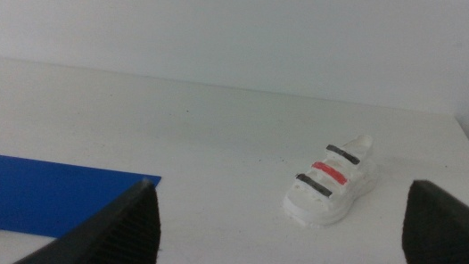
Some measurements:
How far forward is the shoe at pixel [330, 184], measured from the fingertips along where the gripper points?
Roughly 0.227 meters.
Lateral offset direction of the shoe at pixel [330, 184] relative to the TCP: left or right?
Right.
